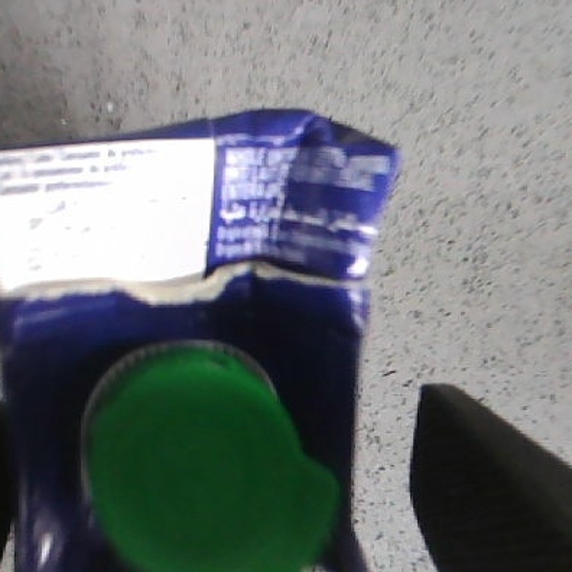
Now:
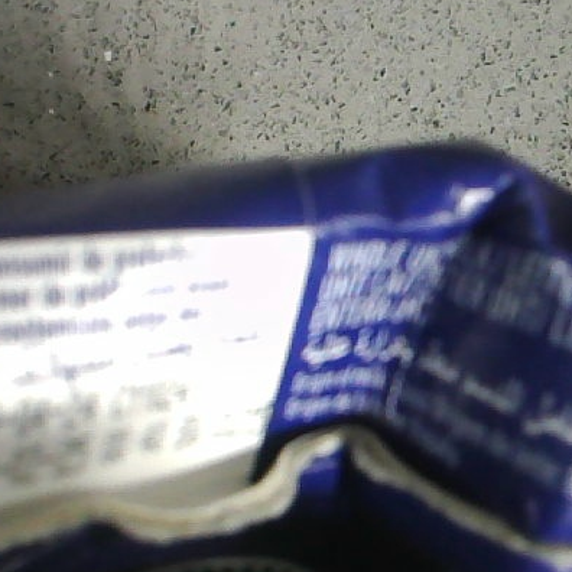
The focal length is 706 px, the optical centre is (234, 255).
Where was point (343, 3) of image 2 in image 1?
[297, 65]
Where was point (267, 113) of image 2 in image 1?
hidden
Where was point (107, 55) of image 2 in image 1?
[109, 107]
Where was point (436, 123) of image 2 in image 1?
hidden
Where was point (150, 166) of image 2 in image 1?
hidden
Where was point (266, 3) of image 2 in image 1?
[236, 66]
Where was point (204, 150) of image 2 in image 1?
hidden
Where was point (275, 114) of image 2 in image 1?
hidden
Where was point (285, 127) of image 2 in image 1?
hidden
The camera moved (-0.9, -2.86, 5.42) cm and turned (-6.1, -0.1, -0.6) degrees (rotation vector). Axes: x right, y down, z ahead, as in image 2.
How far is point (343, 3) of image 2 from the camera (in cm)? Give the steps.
Same point in image 1: (297, 65)
Lens distortion: small
Without the rotation = (297, 65) rotated by (6.1, 0.1, 0.6) degrees = (303, -18)
Disparity in x = 303 - 343 = -40 px
Pixels from centre = 303 - 234 = 69 px
Depth = (focal length * move right - pixels from centre * move ahead) / disparity = (706 * (-0.9) - 69 * 5.42) / (-40) = (-635.4 - 373.98) / (-40) = -1009.38 / (-40) = 25.2 cm
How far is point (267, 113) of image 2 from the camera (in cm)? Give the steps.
Same point in image 1: hidden, so can't triangulate
Depth ~ 25.6 cm
